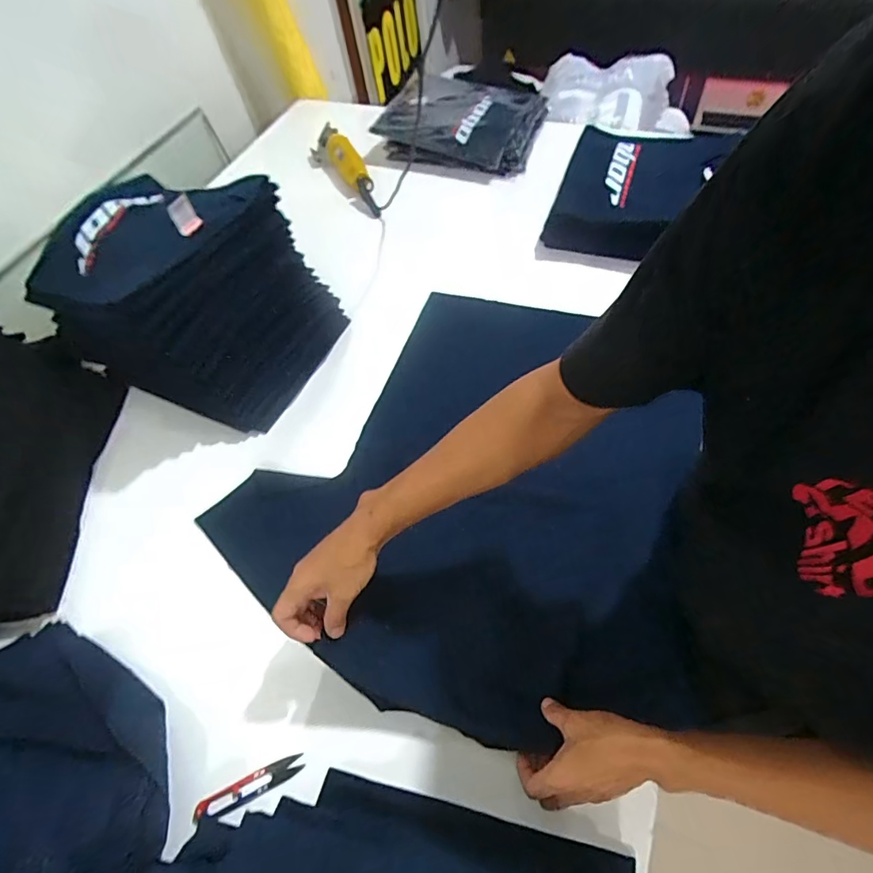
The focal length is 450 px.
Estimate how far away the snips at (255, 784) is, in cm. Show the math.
Edges: (193, 819), (301, 761)
Physical size ≈ 13.8 cm
Size in the image = √((301 - 193)² + (819 - 761)²) = 123 px
Depth = focal length · physical size / size in the image = 450 · 13.8 / 123 = 50.5 cm
